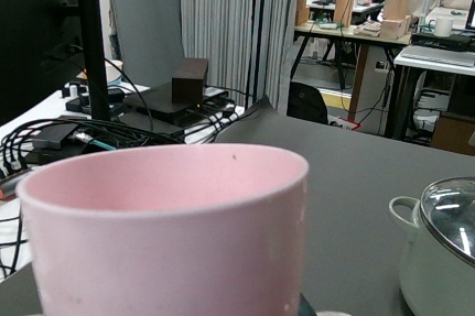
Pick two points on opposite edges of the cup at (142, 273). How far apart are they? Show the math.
True size ~ 6.1 cm
Endpoints: (34, 273), (301, 273)
Size in pixels = 301 - 34 = 267 px
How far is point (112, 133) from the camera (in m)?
0.892
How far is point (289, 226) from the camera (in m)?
0.093
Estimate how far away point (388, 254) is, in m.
0.661
